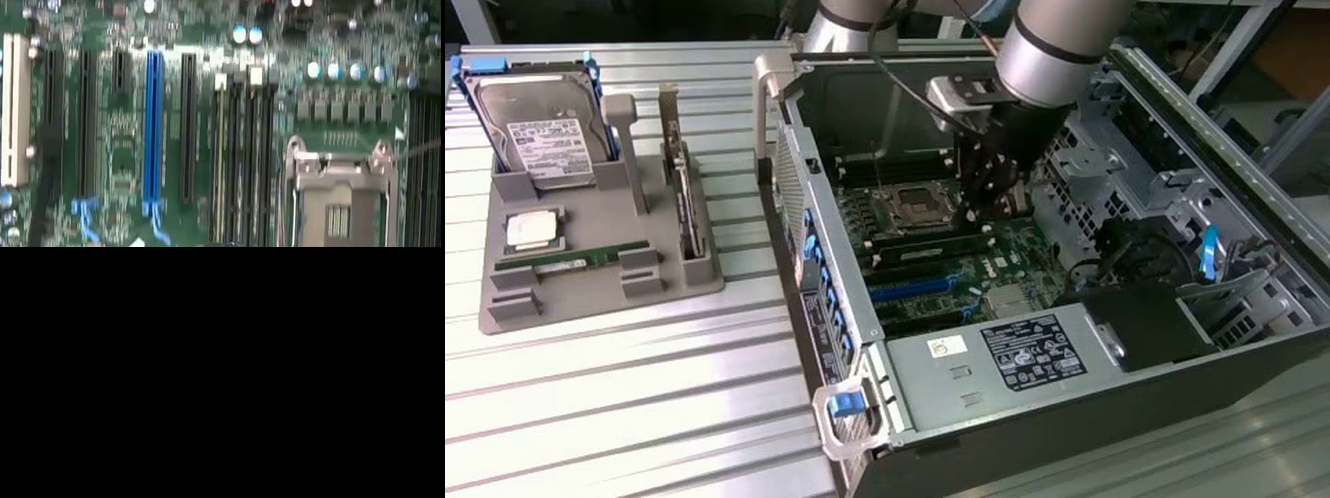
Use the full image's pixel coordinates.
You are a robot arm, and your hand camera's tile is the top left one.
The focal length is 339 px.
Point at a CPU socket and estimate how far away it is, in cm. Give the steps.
Pixel: (341, 217)
Edges: (292, 218), (396, 218)
Span in the image = 396 - 292 = 104 px
True span ≈ 6.7 cm
Distance = focal length * true span / span in the image = 339 * 6.7 / 104 = 21.8 cm
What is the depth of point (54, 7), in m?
0.21
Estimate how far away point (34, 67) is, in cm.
20.6
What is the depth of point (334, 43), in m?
0.21
